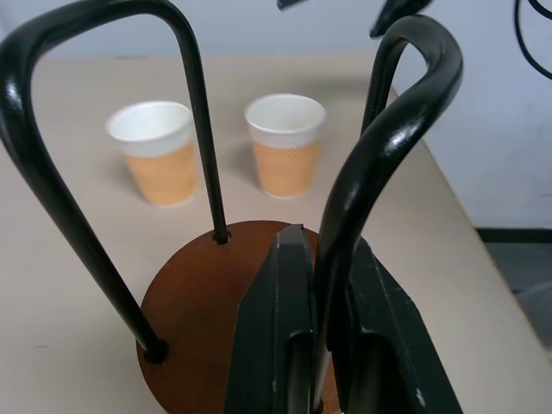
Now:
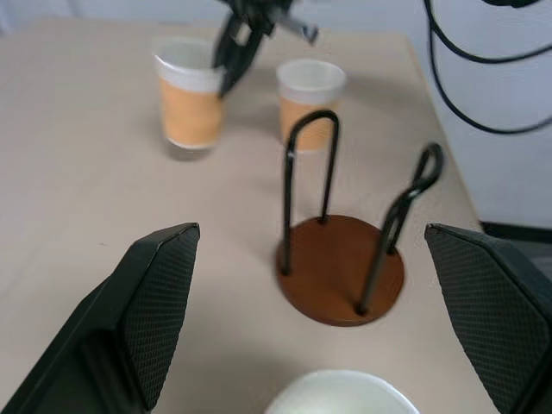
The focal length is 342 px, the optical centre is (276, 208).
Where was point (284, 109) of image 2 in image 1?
[259, 155]
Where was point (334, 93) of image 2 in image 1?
[315, 132]
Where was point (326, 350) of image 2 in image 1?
out of view
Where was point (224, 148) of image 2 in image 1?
[195, 203]
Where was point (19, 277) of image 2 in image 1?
out of view
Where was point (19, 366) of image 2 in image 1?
out of view
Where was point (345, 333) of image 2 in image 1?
out of view
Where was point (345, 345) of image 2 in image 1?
out of view
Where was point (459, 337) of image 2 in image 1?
on the gripper
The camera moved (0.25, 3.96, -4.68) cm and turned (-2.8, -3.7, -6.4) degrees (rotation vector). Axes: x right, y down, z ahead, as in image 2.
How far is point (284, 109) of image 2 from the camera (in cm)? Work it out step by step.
In image 1: (259, 155)
Lens distortion: small
With the camera's turn undone = (259, 155) rotated by (2.8, 3.7, 6.4) degrees = (288, 137)
Parallax in y = 137 - 109 = 28 px
Pixels from centre = 137 - 208 = -71 px
Depth = (focal length × move down - pixels from centre × move ahead) / parallax = (342 × 3.96 - (-71) × (-4.68)) / 28 = (1354.32 - 332.28) / 28 = 1022.04 / 28 = 36.5 cm
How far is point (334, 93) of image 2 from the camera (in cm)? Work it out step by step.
In image 1: (315, 132)
Lens distortion: small
With the camera's turn undone = (315, 132) rotated by (2.8, 3.7, 6.4) degrees = (348, 120)
Parallax in y = 120 - 93 = 27 px
Pixels from centre = 120 - 208 = -88 px
Depth = (focal length × move down - pixels from centre × move ahead) / parallax = (342 × 3.96 - (-88) × (-4.68)) / 27 = (1354.32 - 411.84) / 27 = 942.48 / 27 = 34.9 cm
